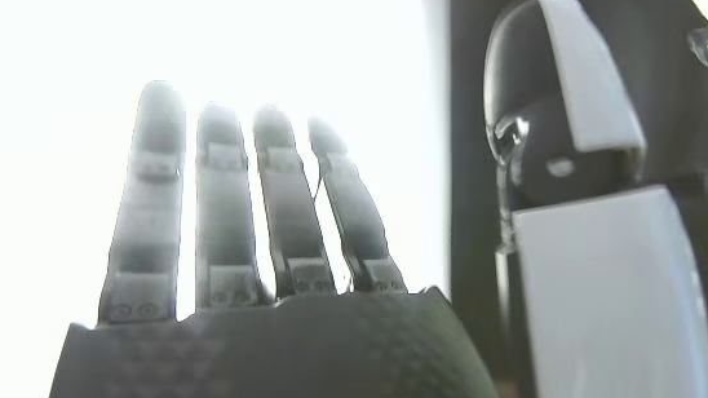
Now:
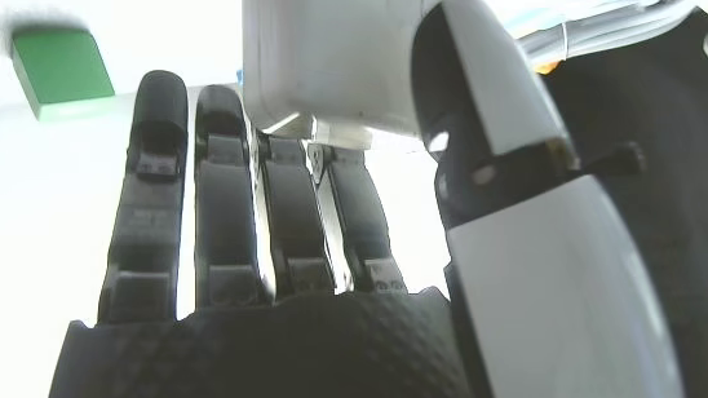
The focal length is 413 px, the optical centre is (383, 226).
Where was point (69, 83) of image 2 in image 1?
out of view
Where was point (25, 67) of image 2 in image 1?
out of view
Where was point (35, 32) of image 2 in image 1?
out of view
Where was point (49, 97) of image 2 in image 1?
out of view
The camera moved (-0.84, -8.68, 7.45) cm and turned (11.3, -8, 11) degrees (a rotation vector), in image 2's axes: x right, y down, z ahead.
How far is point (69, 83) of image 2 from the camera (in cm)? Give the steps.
In image 1: out of view, so can't triangulate
Depth ≈ 18.3 cm
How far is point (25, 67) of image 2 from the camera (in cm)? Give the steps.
In image 1: out of view, so can't triangulate
Depth ≈ 17.4 cm
